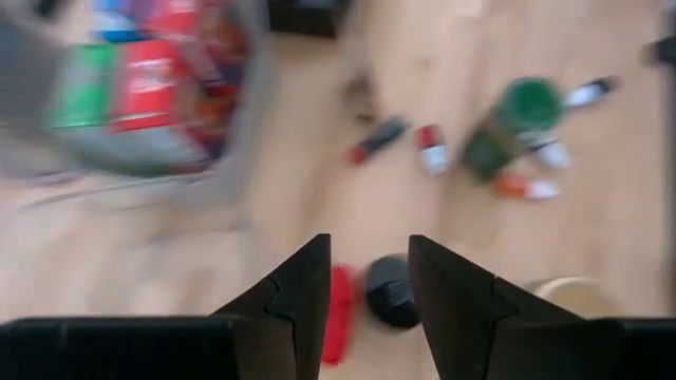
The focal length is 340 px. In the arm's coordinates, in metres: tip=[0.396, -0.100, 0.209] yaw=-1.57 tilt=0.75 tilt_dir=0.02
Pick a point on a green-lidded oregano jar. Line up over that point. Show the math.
Green-lidded oregano jar: at (526, 112)
Where the gripper would land: (362, 292)
Offset right in the image ~ 0.119 m
Offset up in the image ~ 0.121 m
Image right, in the arm's axes = (cos(yaw), sin(yaw)) = (cos(-1.57), sin(-1.57)) = (0.001, -1.000)
Image up, in the arm's axes = (-sin(yaw), cos(yaw)) = (1.000, 0.001)
Move = offset right * image right + offset up * image up = 0.119 * (0.001, -1.000) + 0.121 * (1.000, 0.001) = (0.121, -0.119) m
Goal = tip + move = (0.396, -0.100) + (0.121, -0.119) = (0.517, -0.219) m
Length of the move = sqrt(0.121**2 + (-0.119)**2) = 0.170 m
Lined up before moving (within 0.02 m)? 0.170 >= 0.02, so no
